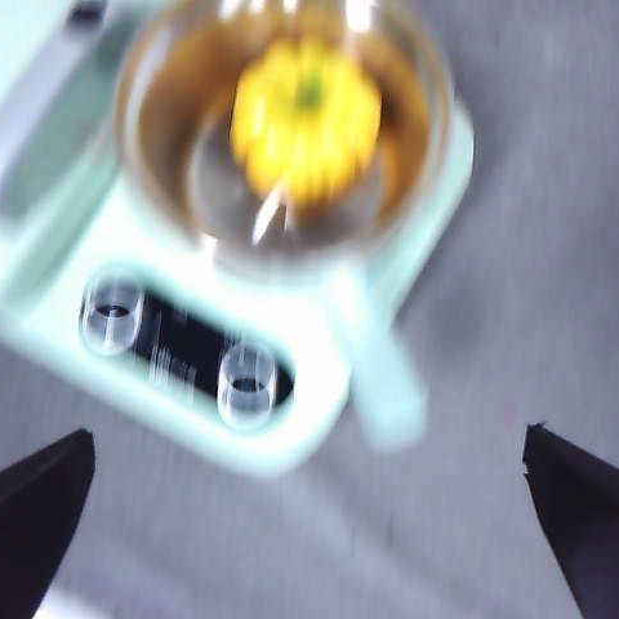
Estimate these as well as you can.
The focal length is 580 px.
The in-plane displacement between the gripper axis and the pumpkin at (x=307, y=119) amounts to 0 in to the left and 2 in up.
Depth-wise, along the approach, the pumpkin at (x=307, y=119) lies in front of the fingers by 8 in.
